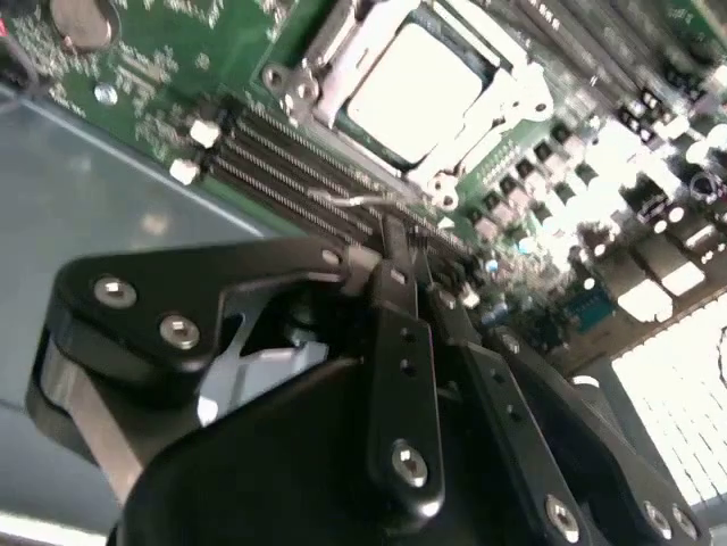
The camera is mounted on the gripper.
In the comparison between point column 518, row 274 and point column 66, row 170, the closer to the camera is point column 66, row 170.
Relative to the camera, point column 284, row 329 sits at a depth of 10.9 cm.
The range from the camera to point column 588, row 151 is 19.9 cm.
Point column 675, row 27 is at a depth of 16.5 cm.
Ranking point column 660, row 347 and point column 445, row 364 by depth, the farther comes out as point column 660, row 347.
